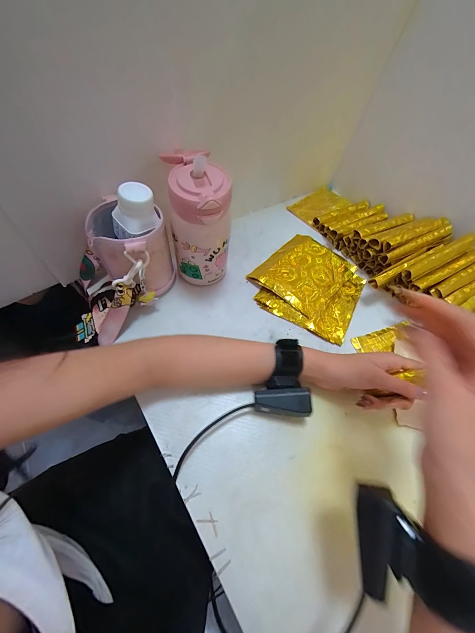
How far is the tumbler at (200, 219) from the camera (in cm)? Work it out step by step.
Endpoints: (192, 151), (211, 284)
True size ≈ 19.6 cm
Apparent size = √((211 - 192)² + (284 - 151)²) = 134 px
Focal length ≈ 260 px
Distance from the camera = focal length · true size / apparent size = 260 · 19.6 / 134 = 38.0 cm
